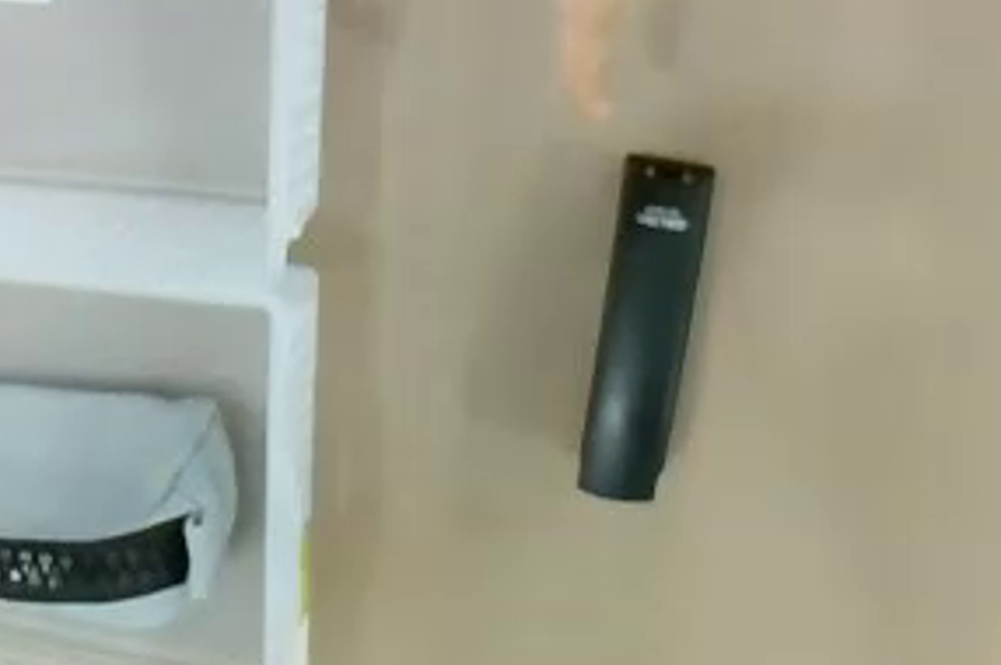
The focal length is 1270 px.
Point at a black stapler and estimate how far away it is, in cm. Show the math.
Location: (642, 323)
Endpoints: (620, 498), (671, 159)
Span in the image = √((671 − 620)² + (498 − 159)²) = 343 px
Real span ≈ 11.7 cm
Depth = focal length × real span / span in the image = 1270 × 11.7 / 343 = 43.3 cm
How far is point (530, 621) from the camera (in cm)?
51.5
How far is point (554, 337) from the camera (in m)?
0.473
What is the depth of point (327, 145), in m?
0.466
